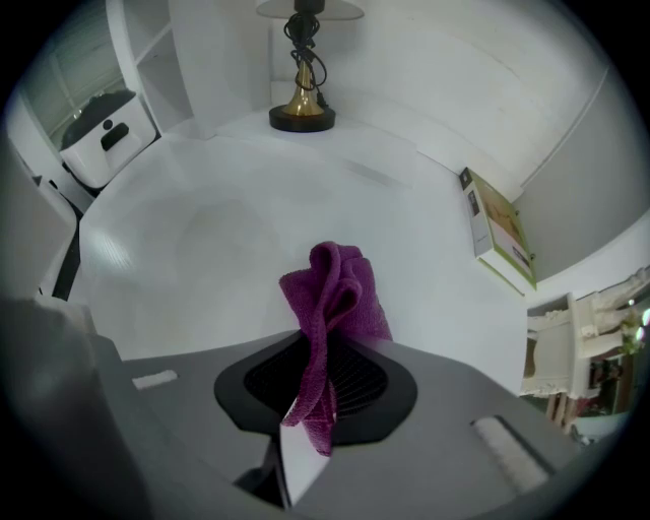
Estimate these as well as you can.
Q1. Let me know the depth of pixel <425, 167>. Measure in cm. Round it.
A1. ~24 cm

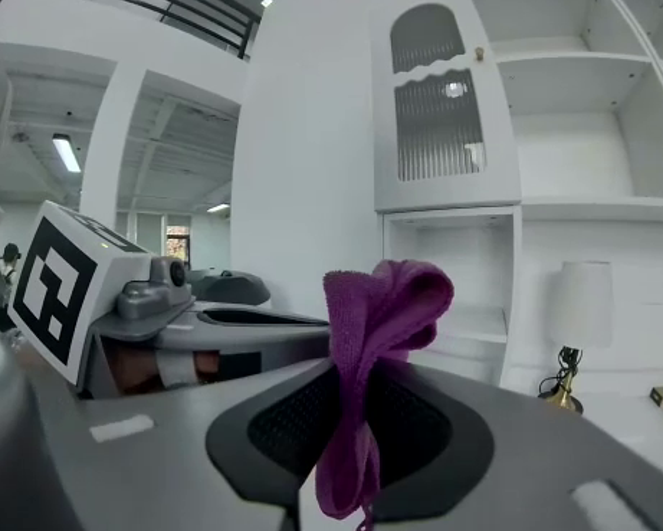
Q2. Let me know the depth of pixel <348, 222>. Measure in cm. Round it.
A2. ~84 cm

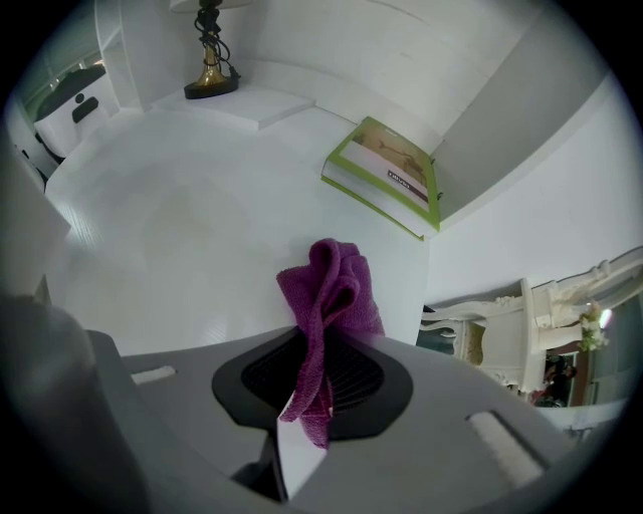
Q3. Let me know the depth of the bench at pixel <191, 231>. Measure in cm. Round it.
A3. ~12 cm

